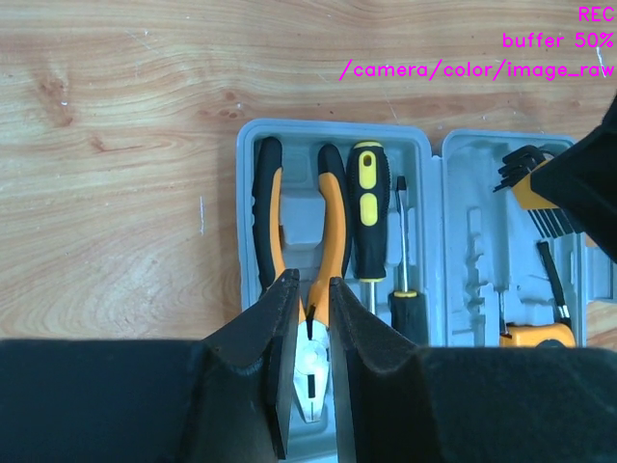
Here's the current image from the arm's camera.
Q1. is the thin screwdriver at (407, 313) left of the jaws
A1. No

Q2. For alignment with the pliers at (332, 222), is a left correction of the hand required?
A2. No

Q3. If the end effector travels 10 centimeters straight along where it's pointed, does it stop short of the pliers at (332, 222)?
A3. No

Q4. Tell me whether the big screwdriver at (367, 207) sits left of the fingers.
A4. No

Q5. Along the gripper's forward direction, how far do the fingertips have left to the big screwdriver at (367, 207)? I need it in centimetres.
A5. 7.3 centimeters

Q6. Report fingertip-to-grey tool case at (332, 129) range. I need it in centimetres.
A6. 10.5 centimeters

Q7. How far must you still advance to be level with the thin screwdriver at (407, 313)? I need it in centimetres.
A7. 3.1 centimeters

